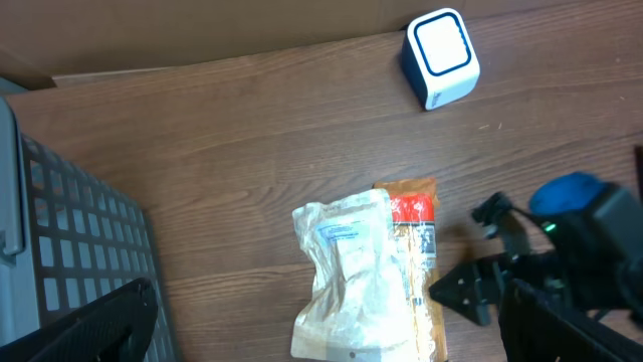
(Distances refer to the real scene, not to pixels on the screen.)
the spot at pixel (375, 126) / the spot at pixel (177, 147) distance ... 33.7 centimetres
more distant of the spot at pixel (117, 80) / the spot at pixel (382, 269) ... the spot at pixel (117, 80)
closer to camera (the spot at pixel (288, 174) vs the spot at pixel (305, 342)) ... the spot at pixel (305, 342)
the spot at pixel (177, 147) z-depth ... 55.4 centimetres
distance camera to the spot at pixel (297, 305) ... 47.5 centimetres
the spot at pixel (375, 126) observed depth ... 54.3 centimetres
